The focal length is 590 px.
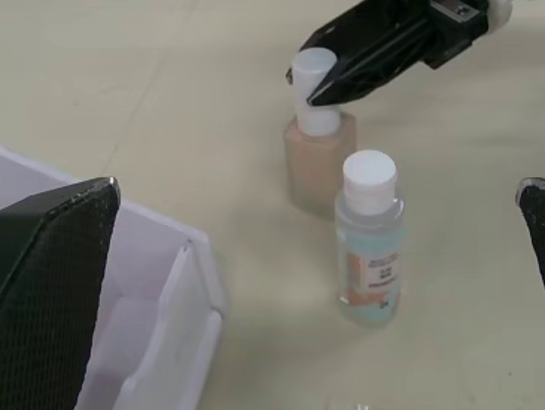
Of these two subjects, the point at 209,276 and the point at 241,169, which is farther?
the point at 241,169

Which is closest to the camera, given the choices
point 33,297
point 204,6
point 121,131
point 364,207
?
point 33,297

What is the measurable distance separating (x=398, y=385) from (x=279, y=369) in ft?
0.195

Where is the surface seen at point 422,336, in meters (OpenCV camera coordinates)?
(0.077, 0.067, 0.313)

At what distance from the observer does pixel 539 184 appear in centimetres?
9.6

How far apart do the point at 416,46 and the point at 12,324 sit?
11.13 inches

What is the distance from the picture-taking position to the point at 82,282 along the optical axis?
85 millimetres

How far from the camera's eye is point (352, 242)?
28.1 centimetres

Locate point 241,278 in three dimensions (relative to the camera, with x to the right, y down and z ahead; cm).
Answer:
(-1.8, 4.2, 35.1)

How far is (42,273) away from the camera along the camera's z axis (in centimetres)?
7.2

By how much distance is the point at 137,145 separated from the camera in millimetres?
454

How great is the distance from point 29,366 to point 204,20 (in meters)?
0.551

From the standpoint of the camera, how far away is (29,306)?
0.224 ft

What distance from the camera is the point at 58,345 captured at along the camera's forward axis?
0.251 feet

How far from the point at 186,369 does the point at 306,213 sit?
13.4cm

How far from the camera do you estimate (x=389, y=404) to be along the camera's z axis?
289 mm

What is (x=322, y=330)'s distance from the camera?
12.68 inches

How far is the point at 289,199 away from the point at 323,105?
0.087m

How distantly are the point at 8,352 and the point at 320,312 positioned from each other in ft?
0.899

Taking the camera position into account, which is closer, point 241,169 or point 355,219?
point 355,219

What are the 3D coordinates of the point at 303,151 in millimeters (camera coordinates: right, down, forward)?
(18, -32, 348)

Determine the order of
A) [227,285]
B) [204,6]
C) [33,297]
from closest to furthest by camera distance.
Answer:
[33,297] → [227,285] → [204,6]

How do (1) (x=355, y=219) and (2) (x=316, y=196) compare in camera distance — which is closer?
(1) (x=355, y=219)
